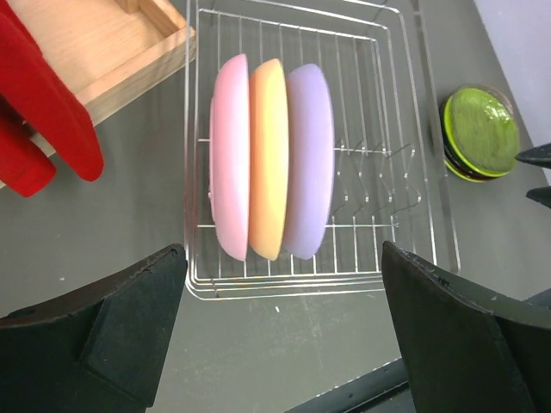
> Say whether the arm needs to shift left or right to align with the pink plate located at (230,141).
left
